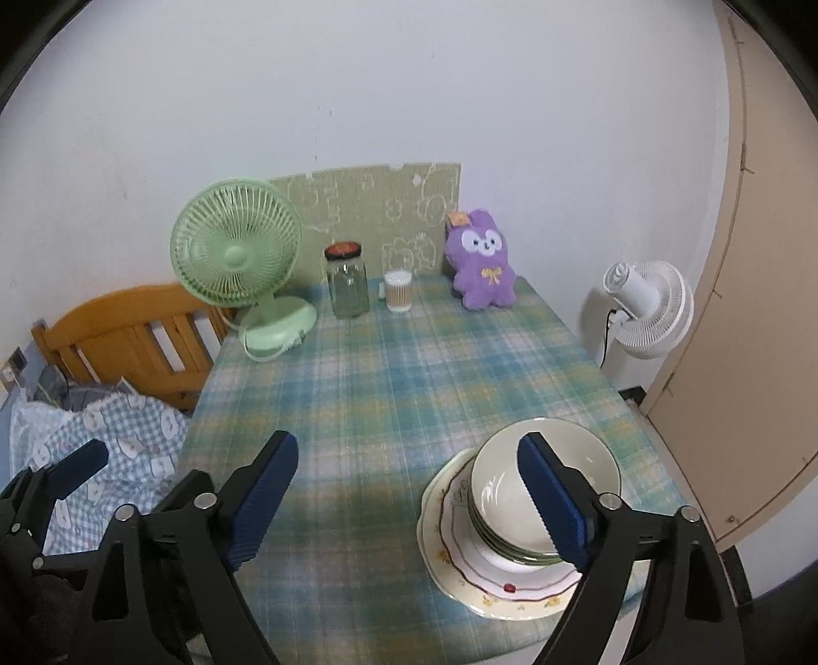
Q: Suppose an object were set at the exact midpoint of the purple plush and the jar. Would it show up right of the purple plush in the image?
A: No
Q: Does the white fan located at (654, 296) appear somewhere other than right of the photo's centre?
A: No
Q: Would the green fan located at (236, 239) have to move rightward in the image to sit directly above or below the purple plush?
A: Yes
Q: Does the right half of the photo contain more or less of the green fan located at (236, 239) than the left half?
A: Less
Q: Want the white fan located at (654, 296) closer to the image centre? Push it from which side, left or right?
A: Right
